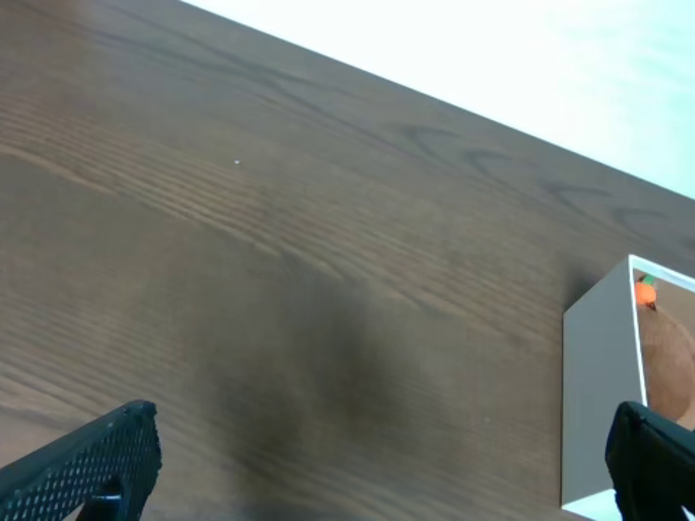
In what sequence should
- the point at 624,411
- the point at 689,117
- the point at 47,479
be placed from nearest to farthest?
1. the point at 47,479
2. the point at 624,411
3. the point at 689,117

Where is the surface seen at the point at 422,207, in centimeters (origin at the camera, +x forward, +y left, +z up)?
(50.8, -8.2, 5.7)

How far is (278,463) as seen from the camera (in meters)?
0.327

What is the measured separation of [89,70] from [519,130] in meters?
0.534

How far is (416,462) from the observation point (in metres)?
0.345

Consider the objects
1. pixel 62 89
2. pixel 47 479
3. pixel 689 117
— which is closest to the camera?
pixel 47 479

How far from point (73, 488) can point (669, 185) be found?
29.80 inches

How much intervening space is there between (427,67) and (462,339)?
1.248 ft

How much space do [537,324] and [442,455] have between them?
169 mm

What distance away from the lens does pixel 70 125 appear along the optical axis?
476 mm

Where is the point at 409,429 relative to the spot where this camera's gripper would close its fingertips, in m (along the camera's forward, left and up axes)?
(0.265, -0.043, -0.096)

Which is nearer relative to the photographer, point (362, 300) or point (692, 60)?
point (362, 300)

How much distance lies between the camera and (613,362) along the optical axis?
1.127 ft

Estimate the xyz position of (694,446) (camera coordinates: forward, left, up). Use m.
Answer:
(0.071, -0.055, -0.030)

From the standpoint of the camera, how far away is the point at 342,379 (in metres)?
0.373

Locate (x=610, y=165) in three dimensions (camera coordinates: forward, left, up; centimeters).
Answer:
(63.6, -37.0, 13.3)

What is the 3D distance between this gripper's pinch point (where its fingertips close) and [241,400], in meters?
0.275

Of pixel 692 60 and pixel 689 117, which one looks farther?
pixel 689 117

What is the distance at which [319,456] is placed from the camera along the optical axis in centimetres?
33.5

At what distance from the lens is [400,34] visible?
23.33 inches

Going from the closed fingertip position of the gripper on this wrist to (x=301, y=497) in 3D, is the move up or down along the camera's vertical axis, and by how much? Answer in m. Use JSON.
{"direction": "down", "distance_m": 0.125}

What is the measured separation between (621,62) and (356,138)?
1.072 ft

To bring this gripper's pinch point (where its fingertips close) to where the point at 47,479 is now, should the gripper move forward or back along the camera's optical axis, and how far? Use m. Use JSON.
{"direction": "back", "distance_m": 0.026}

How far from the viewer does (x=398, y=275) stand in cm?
44.6

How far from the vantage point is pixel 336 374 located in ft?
1.231

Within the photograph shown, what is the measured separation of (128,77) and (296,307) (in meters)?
0.341

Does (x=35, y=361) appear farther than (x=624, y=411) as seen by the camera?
Yes
